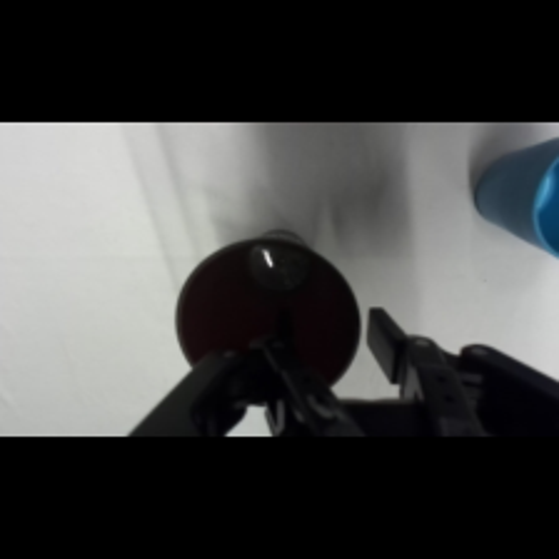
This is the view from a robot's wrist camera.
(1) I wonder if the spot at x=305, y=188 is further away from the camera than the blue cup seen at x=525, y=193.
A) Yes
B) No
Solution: A)
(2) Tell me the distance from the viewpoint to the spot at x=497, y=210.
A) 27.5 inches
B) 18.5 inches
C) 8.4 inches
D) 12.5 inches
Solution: C)
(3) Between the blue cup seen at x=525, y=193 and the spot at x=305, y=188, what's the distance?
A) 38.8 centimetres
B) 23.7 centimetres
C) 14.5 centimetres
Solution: C)
